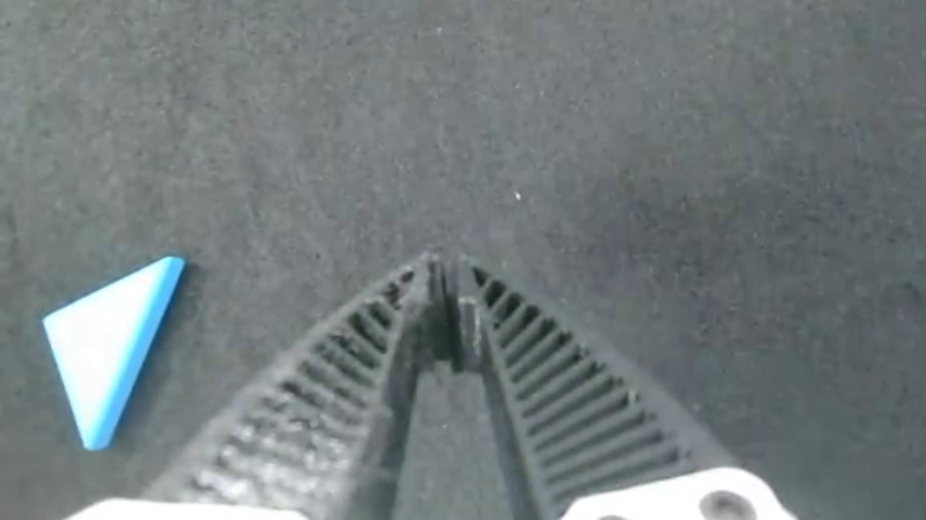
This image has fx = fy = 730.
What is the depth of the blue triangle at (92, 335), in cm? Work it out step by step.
Real size ≈ 2.5 cm
Edges: (48, 316), (145, 358)
Size in pixels = √((145 - 48)² + (358 - 316)²) = 106 px
Distance = focal length · real size / size in pixels = 730 · 2.5 / 106 = 17.2 cm
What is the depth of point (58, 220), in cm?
18.9
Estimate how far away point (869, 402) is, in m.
0.17
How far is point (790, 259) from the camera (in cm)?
17.5
